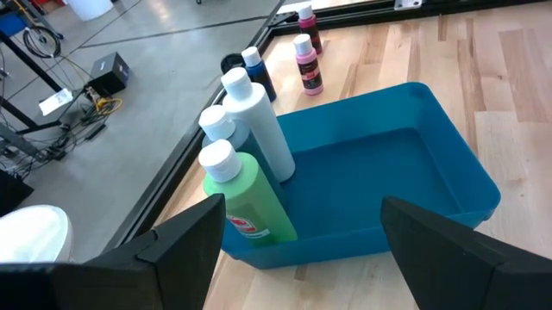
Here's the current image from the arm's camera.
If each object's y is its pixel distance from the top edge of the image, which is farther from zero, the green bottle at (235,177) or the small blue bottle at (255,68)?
The green bottle

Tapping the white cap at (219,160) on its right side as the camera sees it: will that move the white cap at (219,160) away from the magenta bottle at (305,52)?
Yes

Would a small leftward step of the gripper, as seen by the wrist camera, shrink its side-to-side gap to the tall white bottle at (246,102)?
Yes

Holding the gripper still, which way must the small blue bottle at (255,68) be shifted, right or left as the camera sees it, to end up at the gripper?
Right

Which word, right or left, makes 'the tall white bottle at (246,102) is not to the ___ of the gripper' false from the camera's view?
Left

